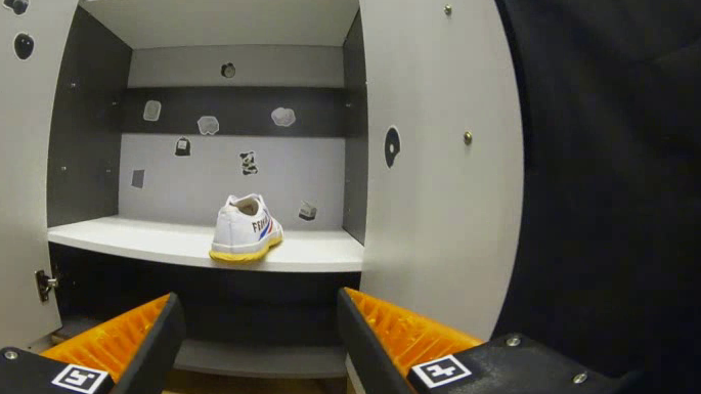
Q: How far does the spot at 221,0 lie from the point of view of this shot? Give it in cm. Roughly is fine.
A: 41 cm
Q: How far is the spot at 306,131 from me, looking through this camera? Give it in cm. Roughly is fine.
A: 67 cm
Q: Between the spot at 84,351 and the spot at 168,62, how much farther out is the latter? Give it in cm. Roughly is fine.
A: 51 cm
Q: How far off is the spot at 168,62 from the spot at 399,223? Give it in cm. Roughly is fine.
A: 63 cm
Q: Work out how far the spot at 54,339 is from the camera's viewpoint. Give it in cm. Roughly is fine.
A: 32 cm
